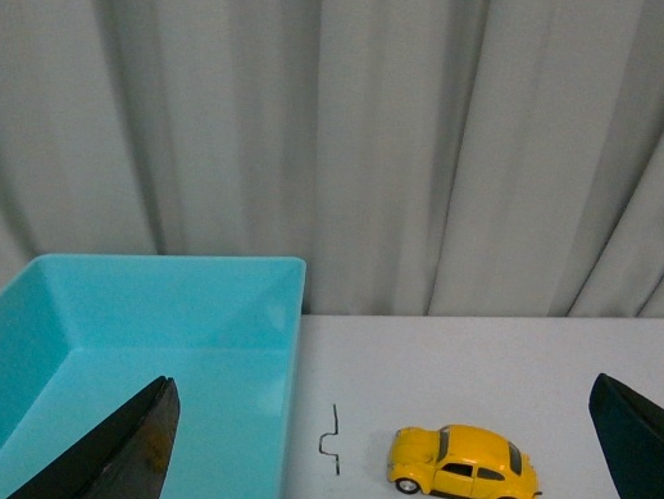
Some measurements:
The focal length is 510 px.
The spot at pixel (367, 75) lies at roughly 41.6 centimetres from the camera.
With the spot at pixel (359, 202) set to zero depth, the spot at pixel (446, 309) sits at 7.3 centimetres.
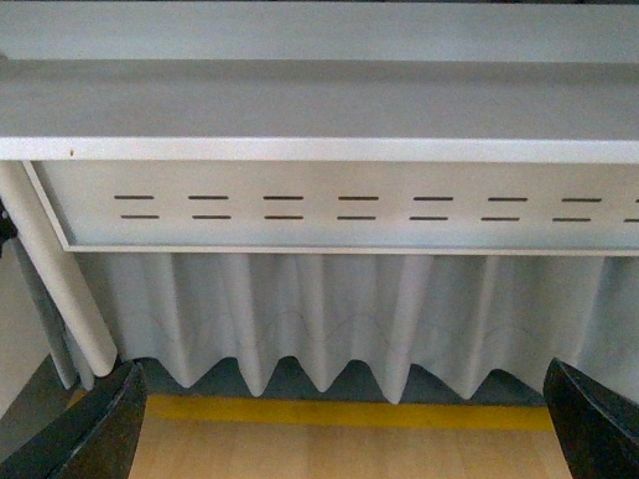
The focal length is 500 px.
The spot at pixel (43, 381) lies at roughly 68.2 centimetres from the camera.
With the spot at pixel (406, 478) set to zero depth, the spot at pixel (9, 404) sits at -13.3 centimetres.
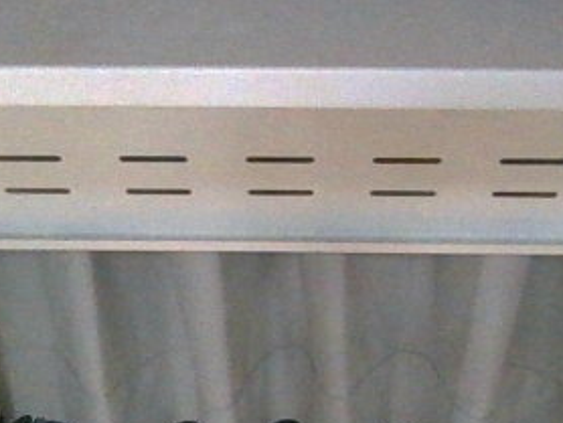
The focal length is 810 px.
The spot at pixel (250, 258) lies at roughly 68.9 centimetres from the camera.
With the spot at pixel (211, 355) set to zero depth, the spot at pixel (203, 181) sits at -13.1 centimetres.
